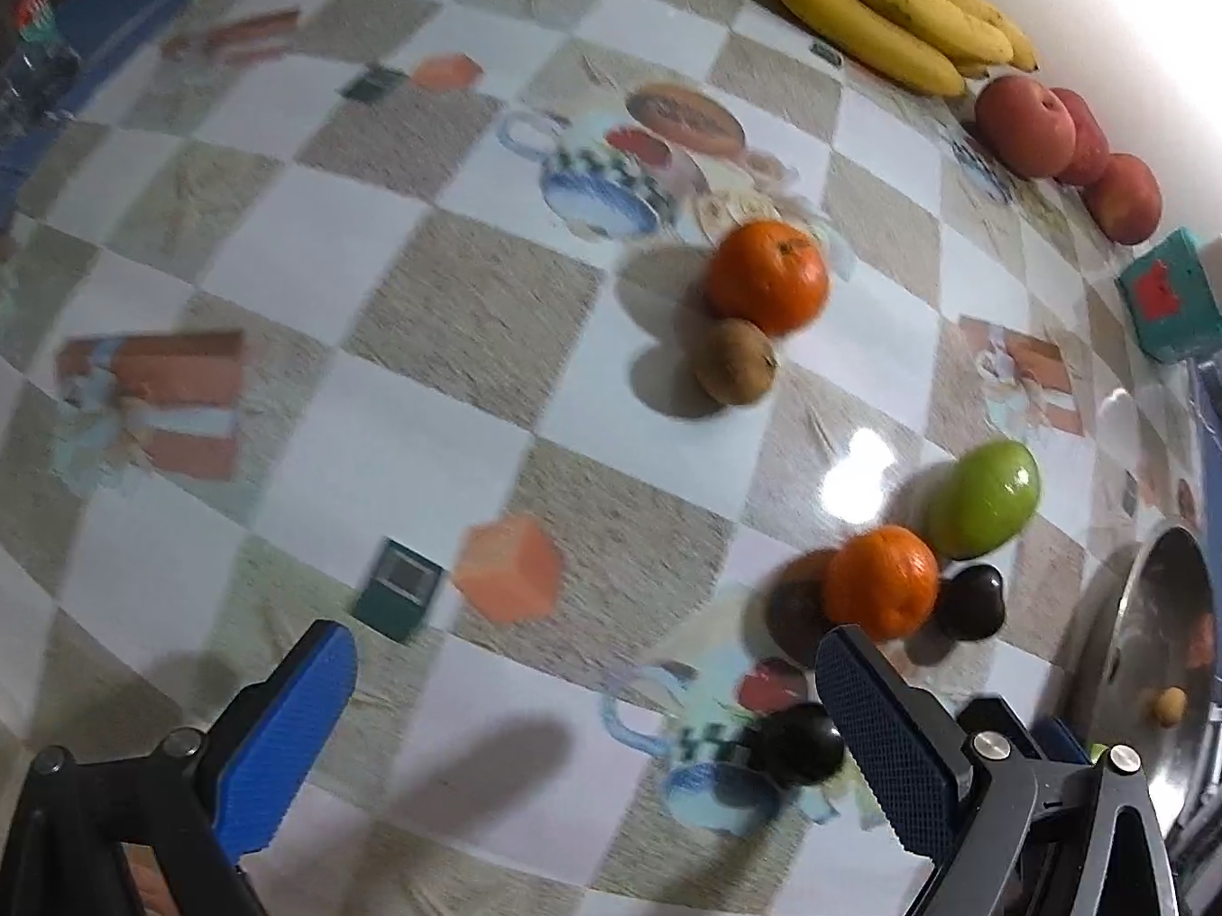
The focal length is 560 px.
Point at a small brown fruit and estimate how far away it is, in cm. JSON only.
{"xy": [735, 361], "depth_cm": 15.2}
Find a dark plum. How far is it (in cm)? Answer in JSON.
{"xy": [969, 600], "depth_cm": 15.2}
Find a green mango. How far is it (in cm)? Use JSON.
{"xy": [984, 498], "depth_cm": 14.8}
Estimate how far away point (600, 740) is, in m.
0.143
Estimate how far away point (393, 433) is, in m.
0.154
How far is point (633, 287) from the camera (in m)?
0.177
